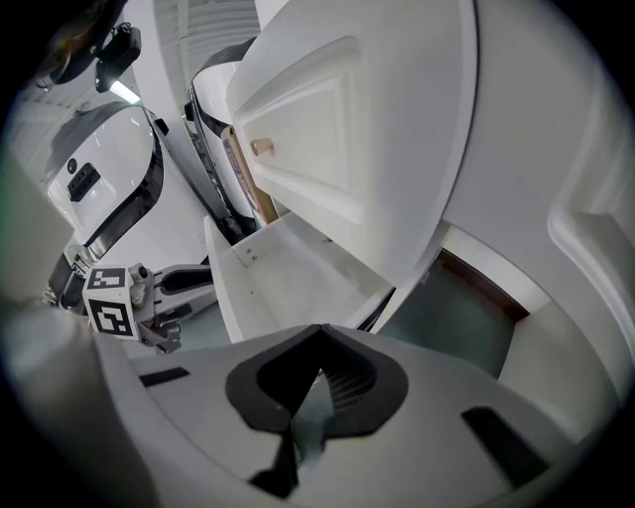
Question: Tell me how far into the scene the spot at <360, 169> sits, measured from the camera. Measure in inches.
Answer: 4 inches.

Question: What is the Euclidean distance between the open drawer @ <287, 268> and the spot at <360, 169>? Measure in inches.
Answer: 14 inches.

Question: Measure the straight-line distance from the spot at <416, 191> to the spot at <444, 328>. Measure in inches.
Answer: 29 inches.

